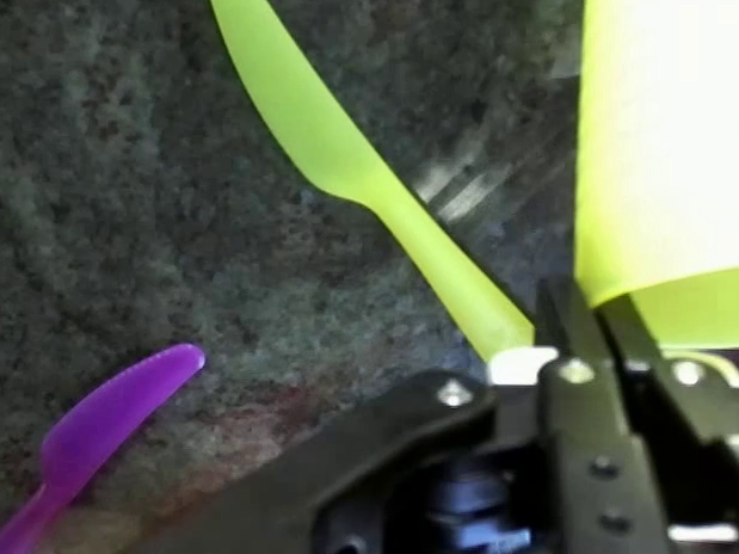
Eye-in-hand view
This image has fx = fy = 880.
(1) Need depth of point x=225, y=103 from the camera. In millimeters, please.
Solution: 253
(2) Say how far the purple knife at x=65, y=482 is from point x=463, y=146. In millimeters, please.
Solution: 194
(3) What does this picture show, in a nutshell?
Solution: It shows a gripper beside a bright yellow-green object, with two colourful plastic knives on a dark, mottled surface.
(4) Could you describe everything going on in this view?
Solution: A yellow-green plastic knife and a purple one lie on a dark, mottled surface. At the right, a bright yellow-green object, possibly a cup, is by the dark jaws of a gripper. The gripper's black metal parts fill much of the bottom of the view.
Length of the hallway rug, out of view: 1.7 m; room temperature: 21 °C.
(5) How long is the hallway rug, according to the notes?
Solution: The hallway rug is listed as 1.7 m long.
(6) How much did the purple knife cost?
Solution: The photo can't tell me what the purple knife cost.
